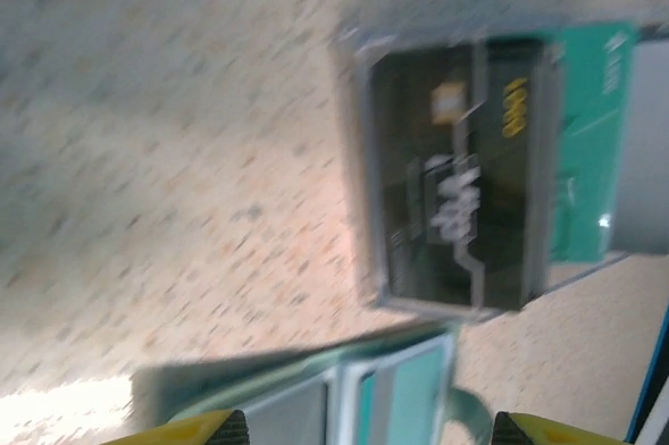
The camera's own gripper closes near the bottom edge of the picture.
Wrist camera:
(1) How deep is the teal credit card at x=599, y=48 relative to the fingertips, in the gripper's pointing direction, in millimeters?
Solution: 105 millimeters
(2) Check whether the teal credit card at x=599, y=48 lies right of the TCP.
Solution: yes
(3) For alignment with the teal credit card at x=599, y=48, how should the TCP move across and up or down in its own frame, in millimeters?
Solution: 79 millimeters to the right, 73 millimeters up
